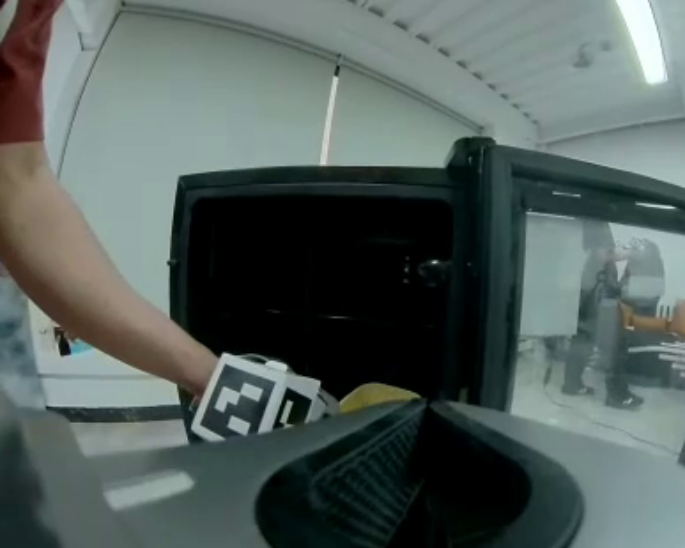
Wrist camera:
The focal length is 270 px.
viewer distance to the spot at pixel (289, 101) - 6 feet
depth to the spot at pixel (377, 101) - 7 feet
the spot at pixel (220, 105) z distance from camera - 5 feet
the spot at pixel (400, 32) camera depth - 6 feet
